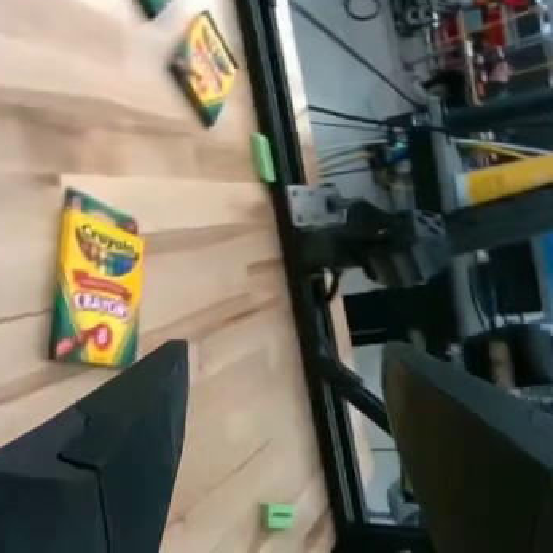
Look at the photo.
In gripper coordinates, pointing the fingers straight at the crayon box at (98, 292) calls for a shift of 4 in left and 3 in down.
